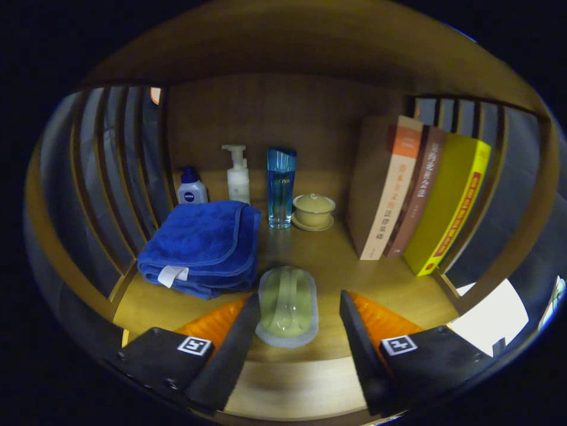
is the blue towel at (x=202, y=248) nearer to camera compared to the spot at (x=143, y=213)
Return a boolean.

true

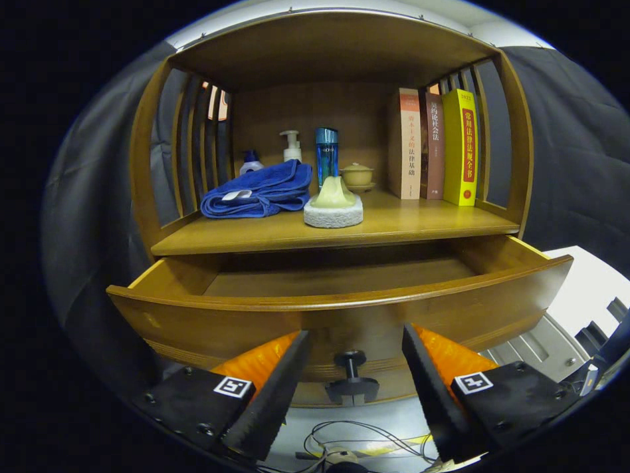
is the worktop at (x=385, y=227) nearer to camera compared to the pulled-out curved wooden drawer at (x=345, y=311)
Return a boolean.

false

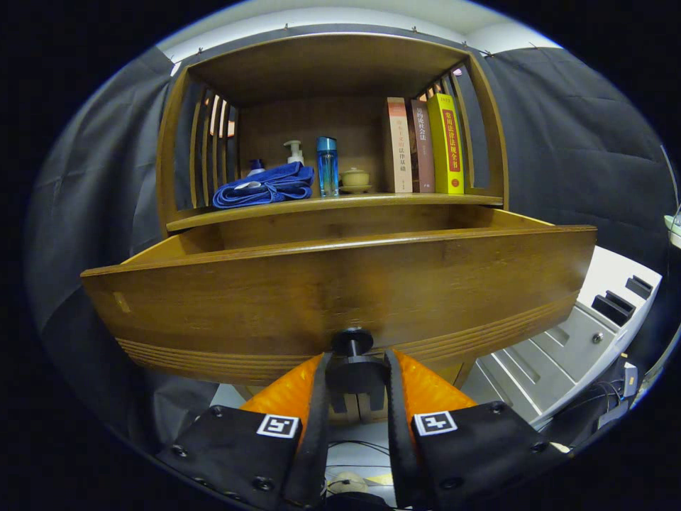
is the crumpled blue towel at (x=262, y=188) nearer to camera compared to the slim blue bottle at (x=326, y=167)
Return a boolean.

true

